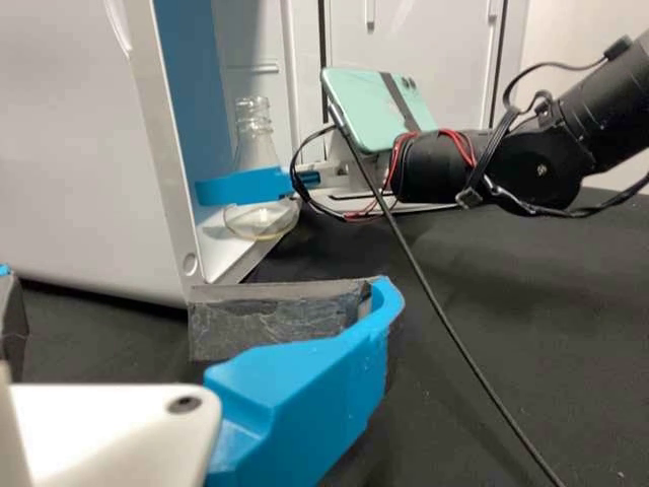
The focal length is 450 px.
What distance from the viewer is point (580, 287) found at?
1.396 ft

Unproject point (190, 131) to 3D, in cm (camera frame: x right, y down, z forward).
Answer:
(-14.3, -12.4, 49.5)

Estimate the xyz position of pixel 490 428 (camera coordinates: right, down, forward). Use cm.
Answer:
(10.5, 11.5, 28.7)

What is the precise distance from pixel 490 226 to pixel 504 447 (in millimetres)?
325

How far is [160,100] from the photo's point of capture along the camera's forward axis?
326mm

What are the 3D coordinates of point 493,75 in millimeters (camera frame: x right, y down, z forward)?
(205, -204, 550)

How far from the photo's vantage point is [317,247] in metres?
0.522

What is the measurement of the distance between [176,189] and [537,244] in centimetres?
38.5

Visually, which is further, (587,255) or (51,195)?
(587,255)

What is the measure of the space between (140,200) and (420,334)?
246mm

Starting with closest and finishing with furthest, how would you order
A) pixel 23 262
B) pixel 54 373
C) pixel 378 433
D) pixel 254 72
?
pixel 378 433, pixel 54 373, pixel 23 262, pixel 254 72

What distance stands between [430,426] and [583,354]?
14.2 centimetres

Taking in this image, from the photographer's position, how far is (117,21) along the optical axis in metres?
0.294

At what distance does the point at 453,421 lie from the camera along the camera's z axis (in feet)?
0.962

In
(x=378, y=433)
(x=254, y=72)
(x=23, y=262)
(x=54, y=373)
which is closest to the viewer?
(x=378, y=433)

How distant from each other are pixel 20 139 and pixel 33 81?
0.175 ft

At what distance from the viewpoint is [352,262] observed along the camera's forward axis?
0.485m

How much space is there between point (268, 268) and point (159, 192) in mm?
166

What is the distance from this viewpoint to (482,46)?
53.5 cm

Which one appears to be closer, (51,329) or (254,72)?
(51,329)

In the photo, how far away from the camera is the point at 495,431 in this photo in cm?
28.5

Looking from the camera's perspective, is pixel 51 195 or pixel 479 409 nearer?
pixel 479 409

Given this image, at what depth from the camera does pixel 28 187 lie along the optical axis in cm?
38.1
